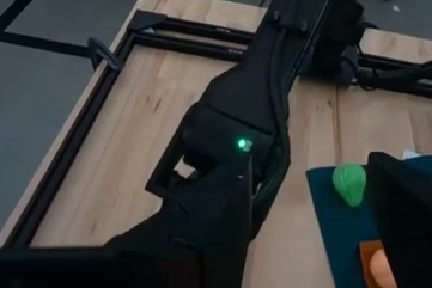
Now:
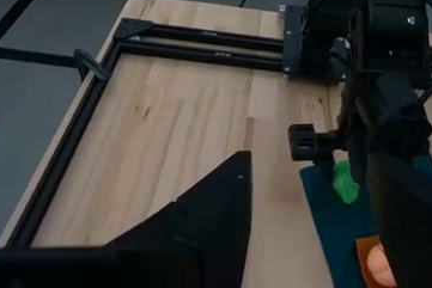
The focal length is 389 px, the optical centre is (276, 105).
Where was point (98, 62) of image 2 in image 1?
[112, 52]
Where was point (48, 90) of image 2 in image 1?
[55, 77]
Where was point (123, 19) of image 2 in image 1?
[138, 11]
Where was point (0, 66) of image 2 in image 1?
[9, 51]
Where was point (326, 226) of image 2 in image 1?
[330, 228]
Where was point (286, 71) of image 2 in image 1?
[298, 72]
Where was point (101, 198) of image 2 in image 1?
[108, 187]
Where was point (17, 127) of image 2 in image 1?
[22, 112]
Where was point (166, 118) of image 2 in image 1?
[177, 112]
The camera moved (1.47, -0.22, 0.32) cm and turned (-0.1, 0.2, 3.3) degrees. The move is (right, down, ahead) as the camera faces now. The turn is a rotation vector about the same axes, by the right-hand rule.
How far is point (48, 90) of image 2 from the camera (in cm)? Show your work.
Match in image 1: (55, 77)
Lens distortion: small
Corrected for the turn = (55, 77) rotated by (0.1, -0.2, -3.3) degrees = (52, 89)
Disparity in x = 52 - 48 = 4 px, too small to triangulate
Depth by eye ≈ 172.5 cm
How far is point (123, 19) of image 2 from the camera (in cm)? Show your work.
Match in image 1: (138, 11)
Lens distortion: small
Corrected for the turn = (138, 11) rotated by (0.1, -0.2, -3.3) degrees = (131, 18)
Disparity in x = 131 - 123 = 8 px, too small to triangulate
Depth by eye ≈ 75.8 cm
